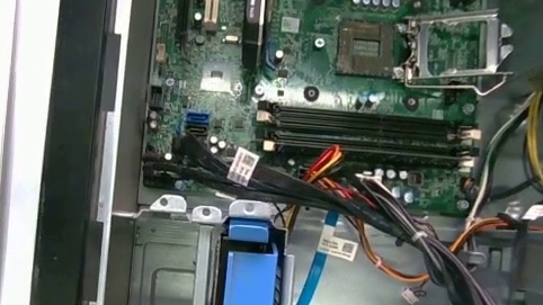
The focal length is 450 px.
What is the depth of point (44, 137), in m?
0.173
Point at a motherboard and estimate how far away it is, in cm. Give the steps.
Pixel: (296, 46)
Edge pixels: (156, 39), (475, 72)
Apparent span = √((475 − 156)² + (72 − 39)²) = 321 px
Actual span ≈ 23.2 cm
Distance = focal length × actual span ÷ apparent span = 450 × 23.2 ÷ 321 = 32.5 cm
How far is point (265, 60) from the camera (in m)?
0.322
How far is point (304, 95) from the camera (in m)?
0.332
